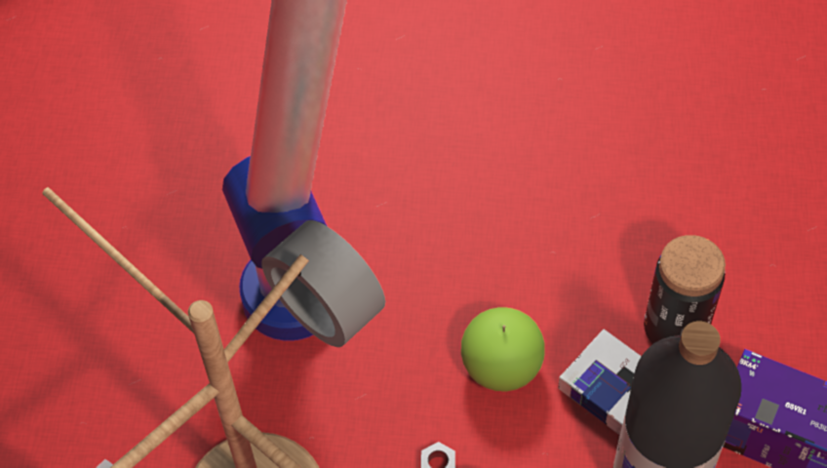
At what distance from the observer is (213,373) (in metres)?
1.202

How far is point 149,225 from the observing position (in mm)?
1621

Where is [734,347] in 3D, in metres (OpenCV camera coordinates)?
(0.322, 0.114, 1.530)

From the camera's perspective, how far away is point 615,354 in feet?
4.921

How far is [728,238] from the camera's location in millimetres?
1597

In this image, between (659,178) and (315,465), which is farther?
(659,178)

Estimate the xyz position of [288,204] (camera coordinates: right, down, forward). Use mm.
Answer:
(-113, -27, 1371)

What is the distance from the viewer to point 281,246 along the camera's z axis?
1261mm

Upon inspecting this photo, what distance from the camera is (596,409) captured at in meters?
1.479

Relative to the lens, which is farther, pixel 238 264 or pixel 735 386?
pixel 238 264

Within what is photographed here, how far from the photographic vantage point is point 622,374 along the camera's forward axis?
4.883 ft

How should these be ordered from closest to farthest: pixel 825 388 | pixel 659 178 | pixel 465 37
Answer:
pixel 825 388 → pixel 659 178 → pixel 465 37

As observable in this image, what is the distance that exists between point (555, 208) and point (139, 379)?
1.535 ft

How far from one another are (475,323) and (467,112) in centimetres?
30.5

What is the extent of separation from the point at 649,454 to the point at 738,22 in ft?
2.122

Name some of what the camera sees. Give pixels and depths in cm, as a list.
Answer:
- box [602, 379]: 148.6 cm
- jar [684, 287]: 141.5 cm

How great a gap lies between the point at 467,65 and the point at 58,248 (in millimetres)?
495

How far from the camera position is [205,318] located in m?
1.129
